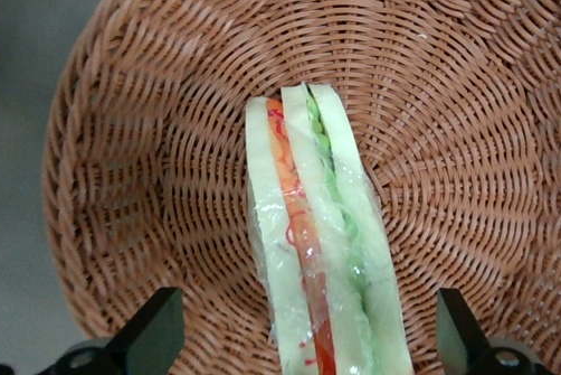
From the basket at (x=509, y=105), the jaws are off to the left as seen in the photo.
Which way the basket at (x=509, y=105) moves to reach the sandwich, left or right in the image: left.
